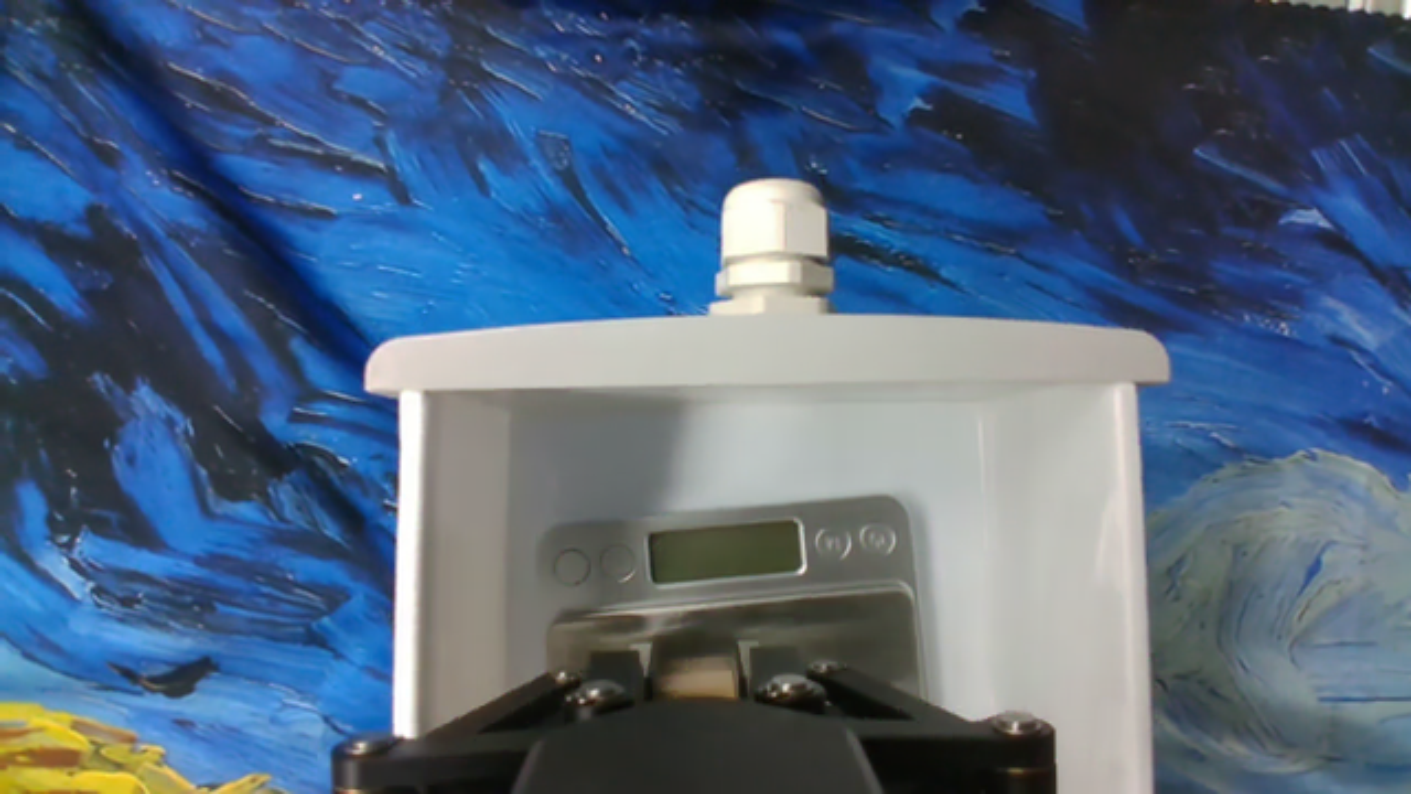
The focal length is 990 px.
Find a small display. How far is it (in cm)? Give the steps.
Location: (728, 550)
Endpoints: (652, 559), (799, 545)
Size in the image = √((799 - 652)² + (559 - 545)²) = 148 px
True size ≈ 4.1 cm
Distance = focal length · true size / size in the image = 990 · 4.1 / 148 = 27.4 cm
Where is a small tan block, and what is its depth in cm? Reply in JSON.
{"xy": [695, 671], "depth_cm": 26.7}
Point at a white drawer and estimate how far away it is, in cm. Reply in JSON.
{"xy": [759, 351], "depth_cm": 20.8}
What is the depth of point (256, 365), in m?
0.377
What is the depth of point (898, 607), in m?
0.276
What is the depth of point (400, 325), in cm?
39.3
